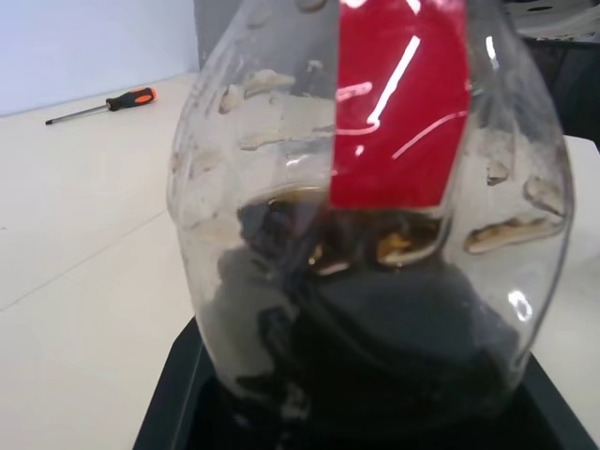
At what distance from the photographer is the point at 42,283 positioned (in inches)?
9.06

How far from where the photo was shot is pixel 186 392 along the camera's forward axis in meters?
0.06

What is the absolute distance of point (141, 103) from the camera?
1.951ft

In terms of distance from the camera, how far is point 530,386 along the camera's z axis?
6.3 centimetres

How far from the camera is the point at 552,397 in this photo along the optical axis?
0.06 metres

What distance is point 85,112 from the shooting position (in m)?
0.56

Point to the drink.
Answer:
(376, 327)

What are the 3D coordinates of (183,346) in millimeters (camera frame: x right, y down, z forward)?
(-22, 22, 69)

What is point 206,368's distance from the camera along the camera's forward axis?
6.2cm

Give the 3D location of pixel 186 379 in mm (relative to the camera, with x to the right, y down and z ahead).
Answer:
(-20, 26, 63)

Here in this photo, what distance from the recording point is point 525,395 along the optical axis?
0.06 meters
